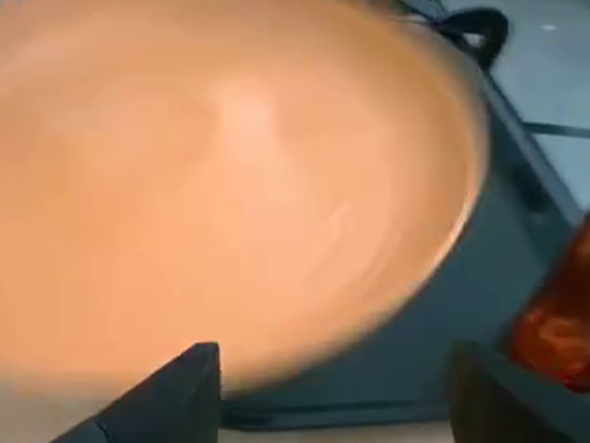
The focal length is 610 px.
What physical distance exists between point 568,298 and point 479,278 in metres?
0.089

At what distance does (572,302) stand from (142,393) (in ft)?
1.094

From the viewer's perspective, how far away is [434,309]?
0.411 metres

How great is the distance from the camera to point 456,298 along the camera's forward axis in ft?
1.390

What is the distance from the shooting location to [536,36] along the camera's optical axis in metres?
2.992

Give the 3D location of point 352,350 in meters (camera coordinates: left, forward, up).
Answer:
(-0.035, 0.370, -0.080)

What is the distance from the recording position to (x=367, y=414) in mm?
316

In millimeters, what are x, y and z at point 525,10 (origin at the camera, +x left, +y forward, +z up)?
(-1167, 3171, 1066)

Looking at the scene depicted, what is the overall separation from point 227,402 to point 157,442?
0.876 feet

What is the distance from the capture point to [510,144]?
0.553 metres

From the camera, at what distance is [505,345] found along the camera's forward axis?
0.405 meters

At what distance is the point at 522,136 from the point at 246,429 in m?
0.394

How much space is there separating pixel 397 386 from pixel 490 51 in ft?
1.542

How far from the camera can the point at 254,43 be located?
287 mm

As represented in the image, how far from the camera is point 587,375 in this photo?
380mm

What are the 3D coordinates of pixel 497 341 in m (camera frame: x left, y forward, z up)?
(-0.136, 0.406, -0.081)

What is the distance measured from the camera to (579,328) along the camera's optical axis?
0.361 meters
